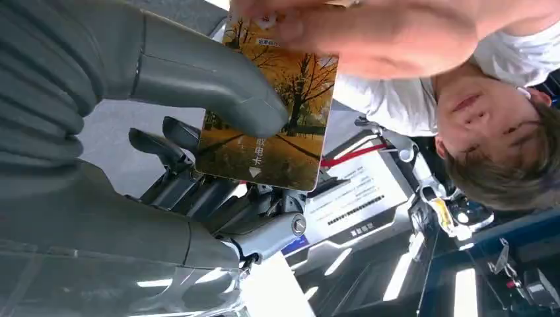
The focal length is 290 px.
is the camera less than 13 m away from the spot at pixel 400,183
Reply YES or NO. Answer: YES
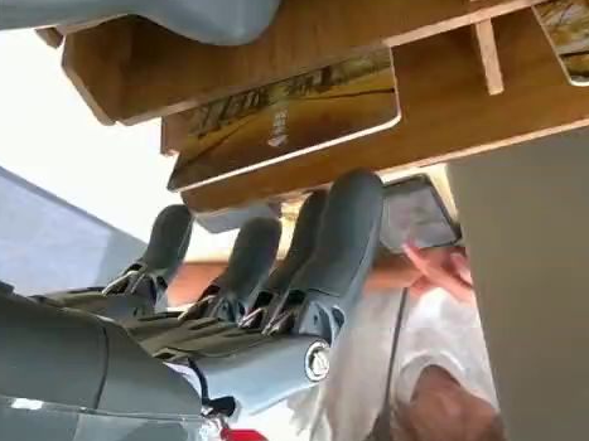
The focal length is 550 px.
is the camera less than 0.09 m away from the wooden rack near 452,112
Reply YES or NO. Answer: NO
